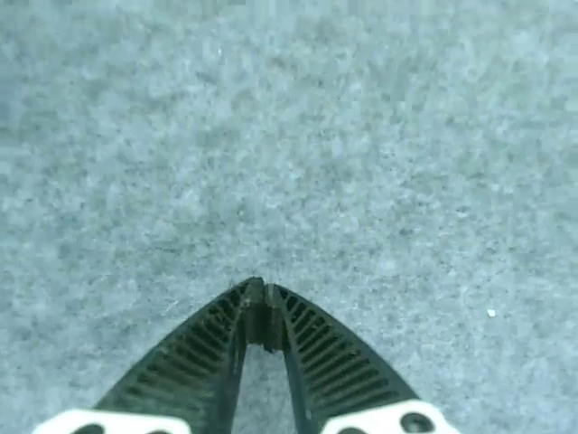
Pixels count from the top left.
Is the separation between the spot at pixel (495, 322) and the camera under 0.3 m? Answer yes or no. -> yes
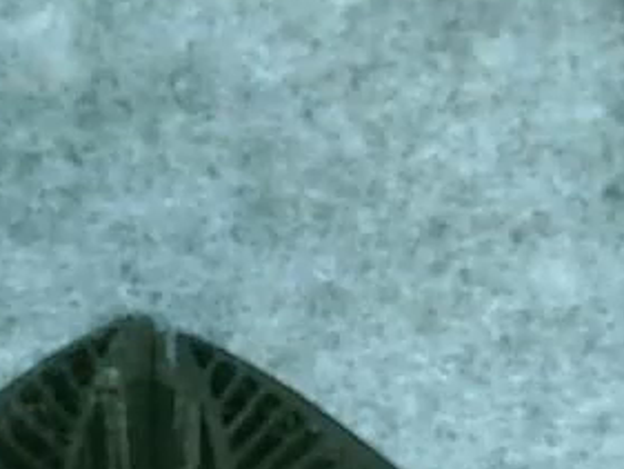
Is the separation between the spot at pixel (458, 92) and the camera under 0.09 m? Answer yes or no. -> no
